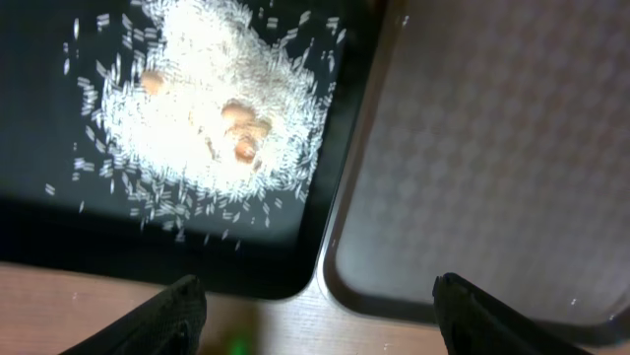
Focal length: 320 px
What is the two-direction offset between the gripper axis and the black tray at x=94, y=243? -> Left by 5.8 inches, then down by 2.3 inches.
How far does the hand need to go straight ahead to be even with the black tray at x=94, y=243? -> 3.9 inches.
